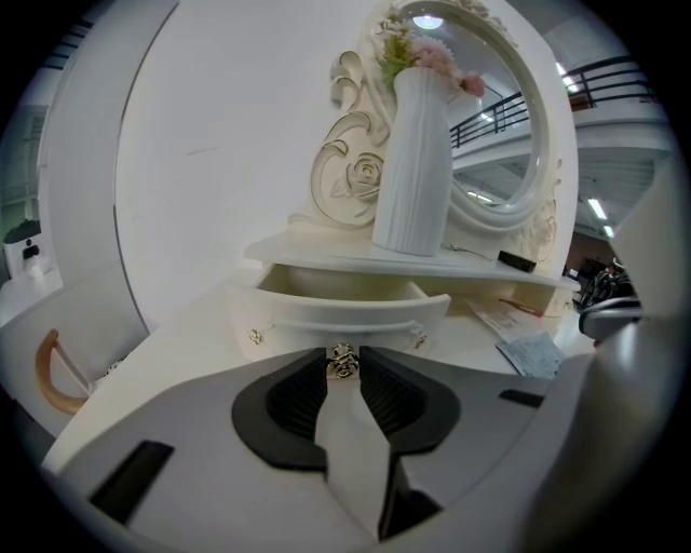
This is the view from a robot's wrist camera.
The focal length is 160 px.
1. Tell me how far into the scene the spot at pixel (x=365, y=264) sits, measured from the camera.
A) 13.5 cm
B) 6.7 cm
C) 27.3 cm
A)
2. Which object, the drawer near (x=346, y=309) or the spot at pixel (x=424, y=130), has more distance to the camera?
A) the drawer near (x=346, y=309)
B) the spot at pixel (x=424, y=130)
B)
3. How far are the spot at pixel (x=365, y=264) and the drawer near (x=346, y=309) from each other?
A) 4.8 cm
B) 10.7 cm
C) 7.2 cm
A)
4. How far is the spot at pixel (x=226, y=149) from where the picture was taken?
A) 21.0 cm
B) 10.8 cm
A)
